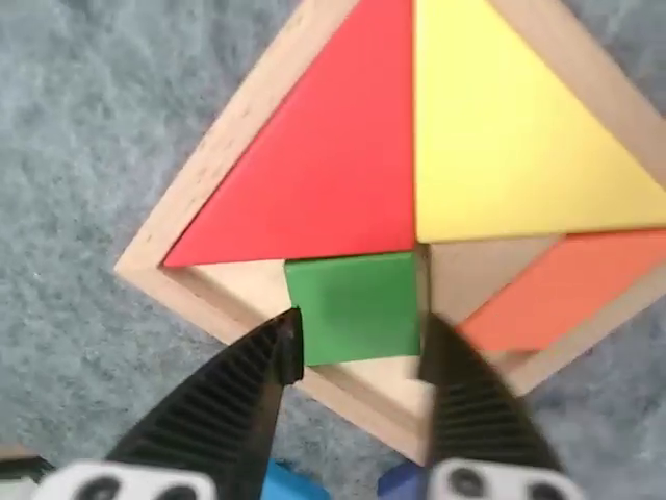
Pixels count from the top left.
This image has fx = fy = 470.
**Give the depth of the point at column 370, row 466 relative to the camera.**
Roughly 179 mm from the viewpoint.

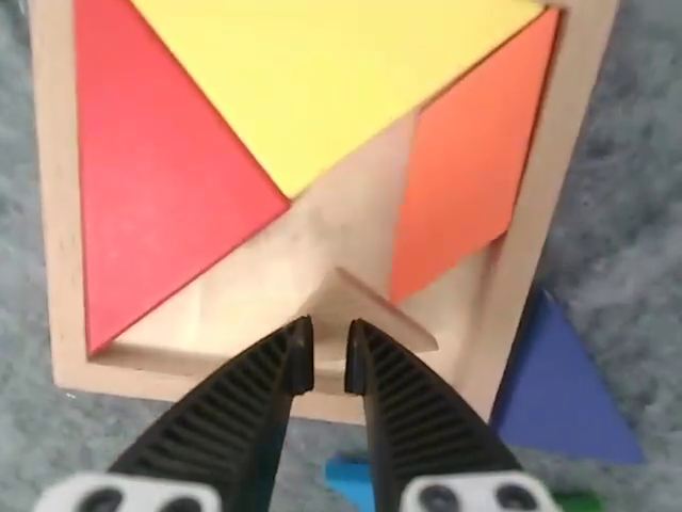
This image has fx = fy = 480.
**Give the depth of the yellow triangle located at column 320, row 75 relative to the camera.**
Roughly 105 mm from the viewpoint.

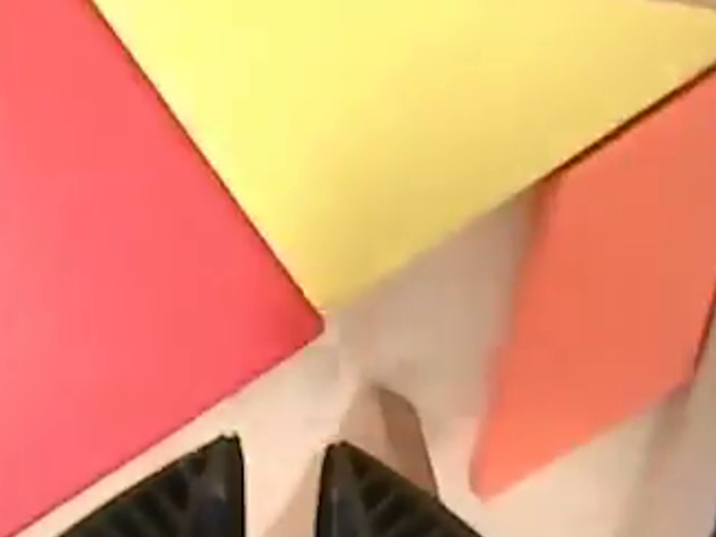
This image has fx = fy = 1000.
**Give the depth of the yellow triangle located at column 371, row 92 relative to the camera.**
Roughly 131 mm from the viewpoint.

